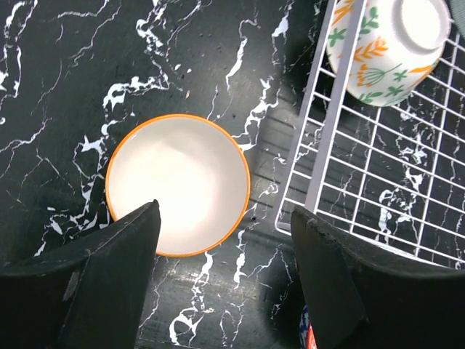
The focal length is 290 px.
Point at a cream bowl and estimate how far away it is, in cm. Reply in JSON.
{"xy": [178, 160], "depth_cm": 24.9}
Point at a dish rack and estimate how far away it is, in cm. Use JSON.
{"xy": [351, 147], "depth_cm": 33.0}
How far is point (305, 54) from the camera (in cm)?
31.9
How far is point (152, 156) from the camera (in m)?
0.232
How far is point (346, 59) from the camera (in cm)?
21.0
